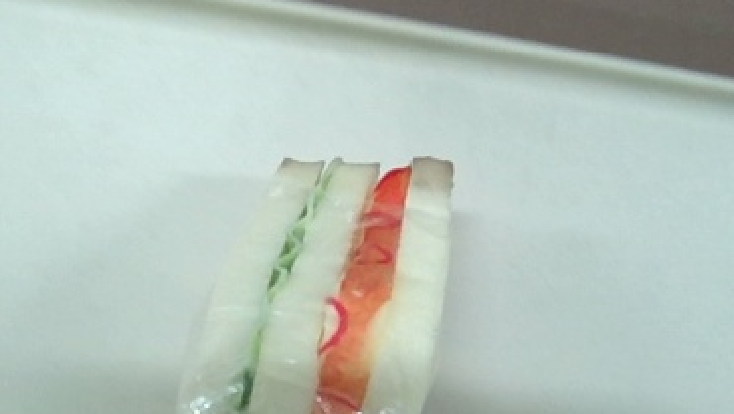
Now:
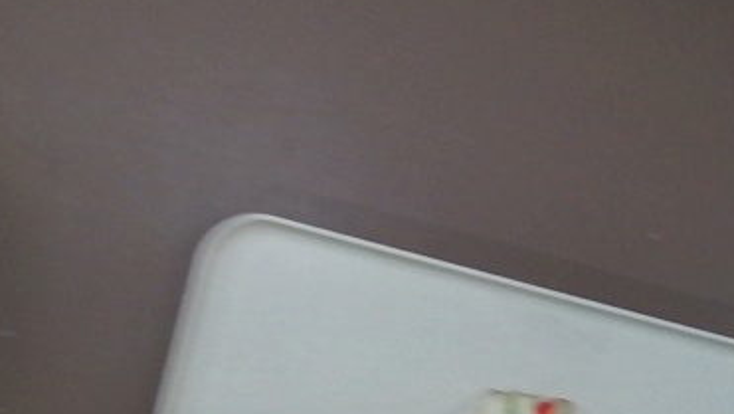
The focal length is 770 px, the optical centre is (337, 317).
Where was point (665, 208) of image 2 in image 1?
out of view
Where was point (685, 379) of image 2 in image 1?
[688, 172]
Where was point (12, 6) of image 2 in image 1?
out of view
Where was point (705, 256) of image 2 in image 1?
out of view
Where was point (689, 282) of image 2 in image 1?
[679, 3]
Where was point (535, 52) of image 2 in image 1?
out of view
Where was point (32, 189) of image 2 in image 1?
out of view
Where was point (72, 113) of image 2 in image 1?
out of view
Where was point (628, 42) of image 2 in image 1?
out of view
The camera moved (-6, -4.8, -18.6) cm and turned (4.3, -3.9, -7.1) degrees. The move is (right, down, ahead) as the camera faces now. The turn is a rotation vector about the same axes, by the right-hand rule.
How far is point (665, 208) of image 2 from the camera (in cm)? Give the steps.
In image 1: out of view, so can't triangulate
Estimated depth ~ 42.9 cm
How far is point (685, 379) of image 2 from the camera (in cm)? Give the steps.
In image 1: (688, 172)
Lens distortion: small
With the camera's turn undone = (688, 172) rotated by (-4.3, 3.9, 7.1) degrees = (762, 276)
Shift in y = 276 - 379 = -103 px
Pixels from centre = 276 - 317 = -41 px
Depth = (focal length * move down - pixels from centre * move ahead) / shift = (770 * (-4.8) - (-41) * (-18.6)) / (-103) = (-3696 - 762.6) / (-103) = -4458.6 / (-103) = 43.3 cm
